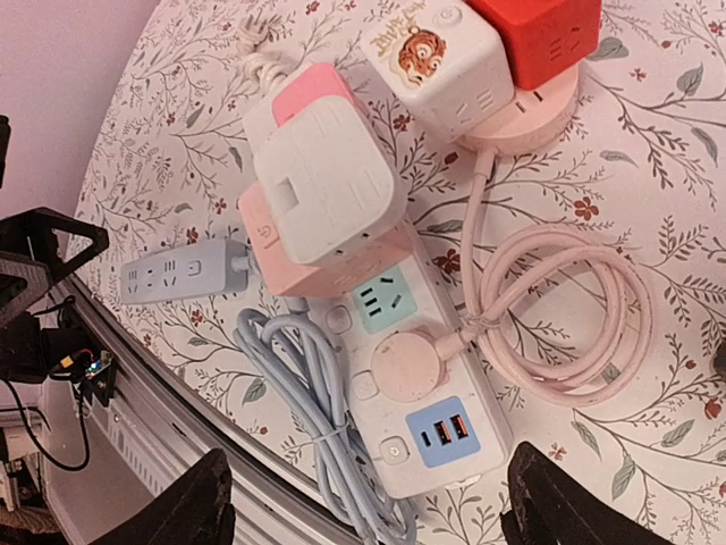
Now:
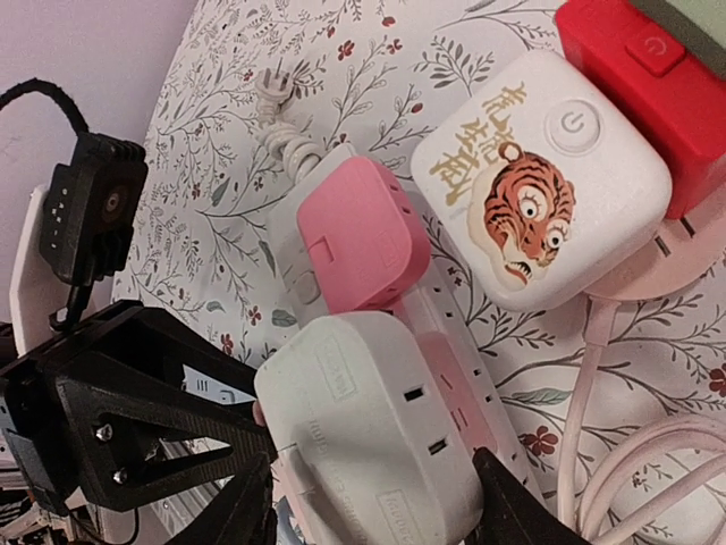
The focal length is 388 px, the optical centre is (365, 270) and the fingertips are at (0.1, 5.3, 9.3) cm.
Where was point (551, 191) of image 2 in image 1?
[434, 44]
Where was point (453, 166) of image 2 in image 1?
[383, 39]
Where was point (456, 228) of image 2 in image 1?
[383, 67]
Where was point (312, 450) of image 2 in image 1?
[302, 173]
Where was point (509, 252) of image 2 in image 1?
[411, 73]
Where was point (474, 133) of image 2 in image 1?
[396, 23]
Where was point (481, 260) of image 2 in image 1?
[395, 79]
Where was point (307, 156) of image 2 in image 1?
[278, 73]
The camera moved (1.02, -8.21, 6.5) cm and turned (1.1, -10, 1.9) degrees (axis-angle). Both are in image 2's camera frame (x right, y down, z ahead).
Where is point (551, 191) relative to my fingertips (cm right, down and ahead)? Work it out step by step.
Same point in image 1: (434, 44)
Lens distortion: too large to triangulate
Estimated depth ≈ 8.2 cm
Right of the camera ≈ 4.4 cm
Down from the camera ≈ -1.9 cm
Offset = (right, down, depth) − fingertips = (4.4, -1.9, 8.2) − (0.1, 5.3, 9.3) = (4.3, -7.2, -1.1) cm
Is that point where the fingertips would close? no
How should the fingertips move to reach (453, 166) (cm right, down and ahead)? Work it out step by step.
Same point in image 1: (383, 39)
Lens distortion: too large to triangulate
Estimated depth ≈ 9.9 cm
Right of the camera ≈ 2.3 cm
Down from the camera ≈ -2.8 cm
Offset = (right, down, depth) − fingertips = (2.3, -2.8, 9.9) − (0.1, 5.3, 9.3) = (2.2, -8.1, 0.6) cm
Is that point where the fingertips would close? no
